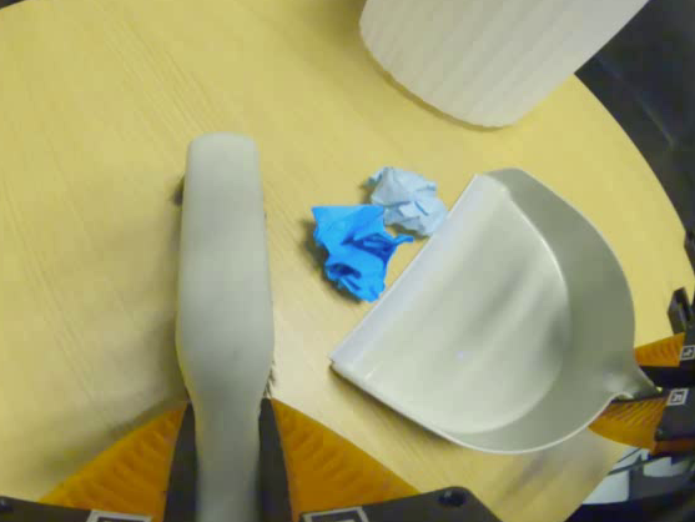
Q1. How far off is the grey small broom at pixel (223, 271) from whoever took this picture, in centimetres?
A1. 14.1 cm

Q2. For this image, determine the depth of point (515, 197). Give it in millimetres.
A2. 315 mm

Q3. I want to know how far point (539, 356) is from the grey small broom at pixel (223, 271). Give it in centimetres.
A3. 25.3 cm

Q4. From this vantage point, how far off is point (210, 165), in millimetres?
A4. 168 mm

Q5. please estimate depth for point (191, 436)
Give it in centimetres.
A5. 11.3 cm

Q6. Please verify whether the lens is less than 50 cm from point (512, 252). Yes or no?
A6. Yes

